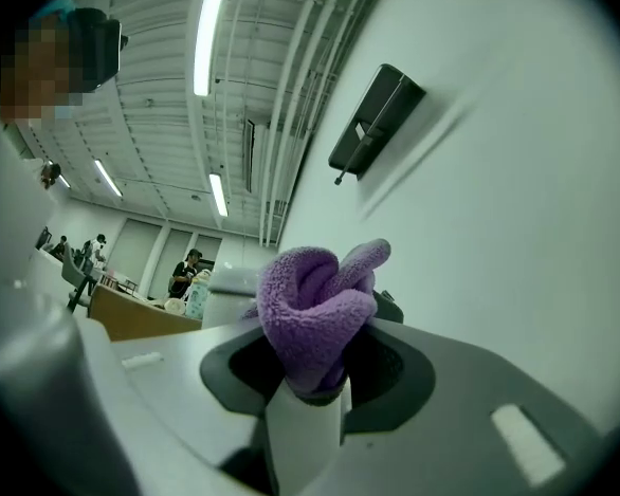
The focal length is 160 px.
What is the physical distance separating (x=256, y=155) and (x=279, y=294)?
8.256 feet

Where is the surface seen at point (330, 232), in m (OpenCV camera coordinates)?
(0.078, -0.060, 0.595)

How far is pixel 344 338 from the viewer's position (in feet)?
0.236

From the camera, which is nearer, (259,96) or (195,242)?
(259,96)

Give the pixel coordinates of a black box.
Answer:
[376, 118]

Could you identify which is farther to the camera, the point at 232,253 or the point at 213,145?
the point at 232,253

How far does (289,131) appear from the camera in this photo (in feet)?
5.209

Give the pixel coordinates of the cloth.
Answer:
[314,299]

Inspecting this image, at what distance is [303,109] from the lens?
1430mm

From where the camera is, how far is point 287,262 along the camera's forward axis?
85 mm

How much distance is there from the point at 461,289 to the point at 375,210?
23.9 cm

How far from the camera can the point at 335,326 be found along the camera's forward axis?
0.071 metres

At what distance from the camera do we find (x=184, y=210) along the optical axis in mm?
3529

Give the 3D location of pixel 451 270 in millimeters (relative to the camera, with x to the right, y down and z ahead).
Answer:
(174, 31, 157)

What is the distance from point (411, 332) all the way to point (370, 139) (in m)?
0.328

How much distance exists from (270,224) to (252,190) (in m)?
0.881

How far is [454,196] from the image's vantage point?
15.7 cm

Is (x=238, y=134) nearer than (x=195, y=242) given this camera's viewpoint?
Yes

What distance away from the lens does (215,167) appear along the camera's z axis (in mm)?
2498
